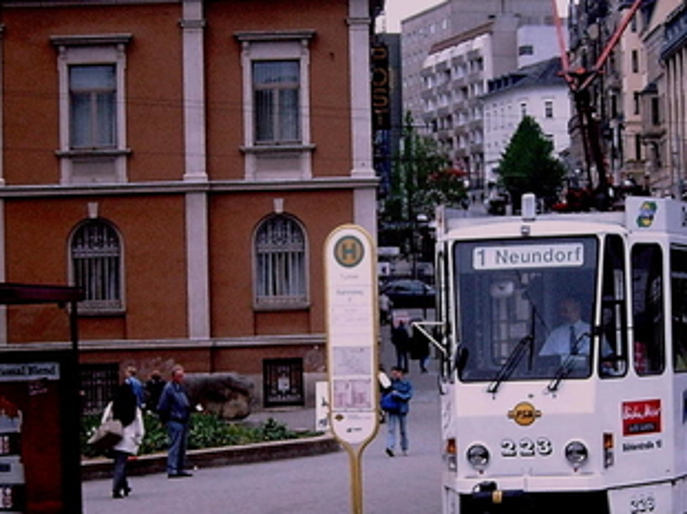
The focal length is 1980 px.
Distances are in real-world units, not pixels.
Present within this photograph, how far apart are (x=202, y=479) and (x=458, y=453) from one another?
1376cm

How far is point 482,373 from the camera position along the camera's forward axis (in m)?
18.8

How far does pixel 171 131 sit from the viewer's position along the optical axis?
46654mm

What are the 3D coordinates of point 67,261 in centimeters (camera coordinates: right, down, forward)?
(-650, 10, 4673)

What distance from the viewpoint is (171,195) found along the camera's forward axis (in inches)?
1838

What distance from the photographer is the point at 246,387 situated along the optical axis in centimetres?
4505

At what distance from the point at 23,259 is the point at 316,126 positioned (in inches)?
299

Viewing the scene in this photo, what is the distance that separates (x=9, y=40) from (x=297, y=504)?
23.1m

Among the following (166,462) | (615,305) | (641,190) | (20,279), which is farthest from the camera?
(20,279)

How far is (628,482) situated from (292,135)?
29112 mm

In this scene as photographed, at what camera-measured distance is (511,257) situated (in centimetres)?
1890

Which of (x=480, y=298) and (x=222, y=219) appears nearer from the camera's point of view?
(x=480, y=298)

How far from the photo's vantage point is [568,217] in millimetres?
18954

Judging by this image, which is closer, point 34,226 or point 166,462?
point 166,462

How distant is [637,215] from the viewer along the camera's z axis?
19061 millimetres

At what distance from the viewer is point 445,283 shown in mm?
19135

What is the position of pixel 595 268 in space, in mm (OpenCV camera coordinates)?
(2390, 105, 18803)

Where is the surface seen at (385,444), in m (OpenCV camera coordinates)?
(0.84, 3.76, 39.61)

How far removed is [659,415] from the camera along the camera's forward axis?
18989mm

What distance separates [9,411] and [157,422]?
19.3 metres

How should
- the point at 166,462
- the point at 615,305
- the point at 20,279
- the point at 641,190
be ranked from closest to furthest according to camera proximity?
the point at 615,305 < the point at 641,190 < the point at 166,462 < the point at 20,279

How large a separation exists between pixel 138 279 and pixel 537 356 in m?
28.7

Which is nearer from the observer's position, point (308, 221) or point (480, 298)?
point (480, 298)
